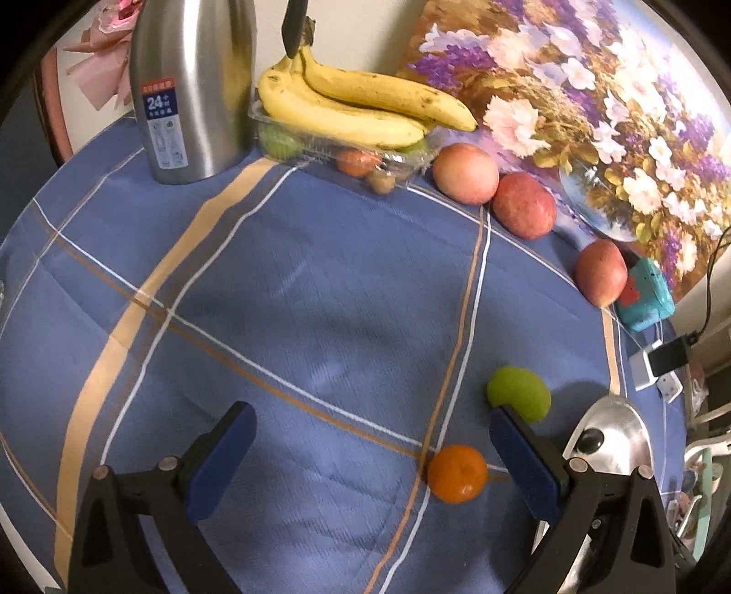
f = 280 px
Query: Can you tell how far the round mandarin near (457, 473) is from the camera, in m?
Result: 0.133 m
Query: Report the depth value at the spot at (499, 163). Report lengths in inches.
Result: 10.8 in
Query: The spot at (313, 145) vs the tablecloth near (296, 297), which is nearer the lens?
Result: the tablecloth near (296, 297)
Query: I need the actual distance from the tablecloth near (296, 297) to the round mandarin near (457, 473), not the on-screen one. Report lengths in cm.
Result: 14.8 cm
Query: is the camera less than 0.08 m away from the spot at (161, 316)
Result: no
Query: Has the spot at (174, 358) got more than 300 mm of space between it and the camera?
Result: no
